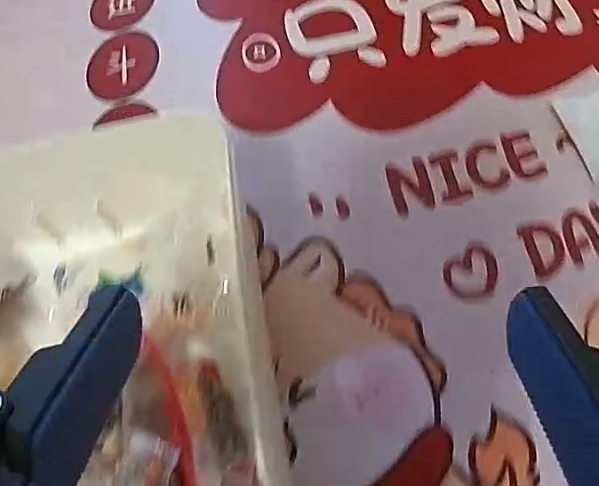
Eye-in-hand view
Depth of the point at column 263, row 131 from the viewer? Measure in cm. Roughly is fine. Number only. 32
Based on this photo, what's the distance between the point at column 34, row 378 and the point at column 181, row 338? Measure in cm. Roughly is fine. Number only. 15
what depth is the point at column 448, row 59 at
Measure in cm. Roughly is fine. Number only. 32
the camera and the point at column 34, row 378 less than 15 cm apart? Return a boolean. true
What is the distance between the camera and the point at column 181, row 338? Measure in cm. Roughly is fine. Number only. 23
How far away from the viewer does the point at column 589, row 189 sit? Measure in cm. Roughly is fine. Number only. 28
